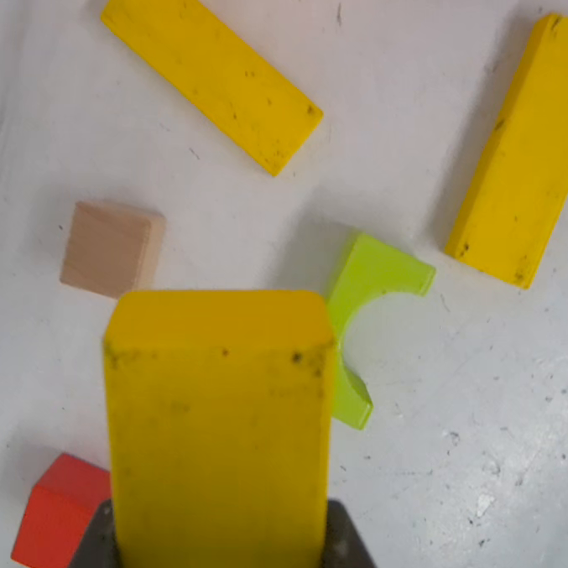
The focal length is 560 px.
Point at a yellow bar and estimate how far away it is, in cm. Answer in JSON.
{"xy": [221, 363], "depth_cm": 7.0}
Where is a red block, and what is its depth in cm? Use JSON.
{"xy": [75, 486], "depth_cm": 21.7}
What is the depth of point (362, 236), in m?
0.199
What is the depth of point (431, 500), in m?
0.226
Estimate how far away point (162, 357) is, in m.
0.070
